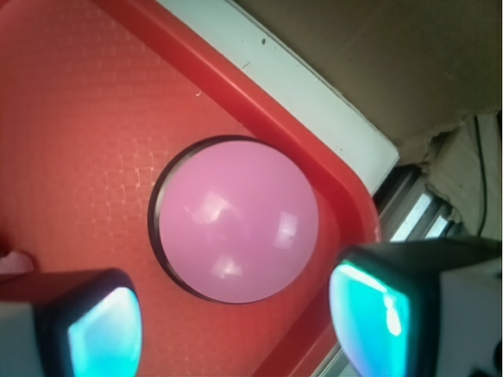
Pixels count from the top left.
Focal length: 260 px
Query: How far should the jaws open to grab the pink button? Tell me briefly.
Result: Best guess: 7.2 centimetres.
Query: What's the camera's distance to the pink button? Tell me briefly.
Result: The camera is 11.0 centimetres from the pink button.
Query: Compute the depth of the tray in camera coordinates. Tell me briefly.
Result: That's 13.8 centimetres.
